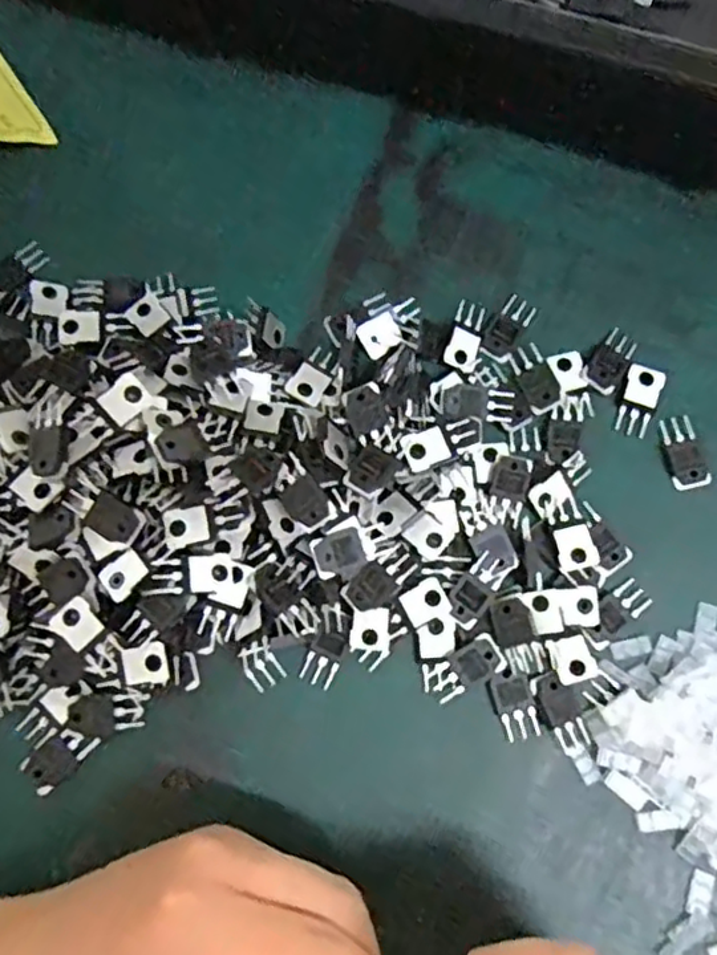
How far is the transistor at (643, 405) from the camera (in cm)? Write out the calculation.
Opposite edges: (650, 367), (627, 435)
True span ~ 3.1 cm
Span in the image = sqrt((650 - 627)**2 + (435 - 367)**2) = 72 px
Focal length ~ 760 px
Distance = focal length * true span / span in the image = 760 * 3.1 / 72 = 32.7 cm
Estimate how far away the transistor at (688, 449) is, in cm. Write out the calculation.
Opposite edges: (670, 417), (694, 489)
True span ~ 3.3 cm
Span in the image = sqrt((694 - 670)**2 + (489 - 417)**2) = 76 px
Distance = focal length * true span / span in the image = 760 * 3.3 / 76 = 33.0 cm
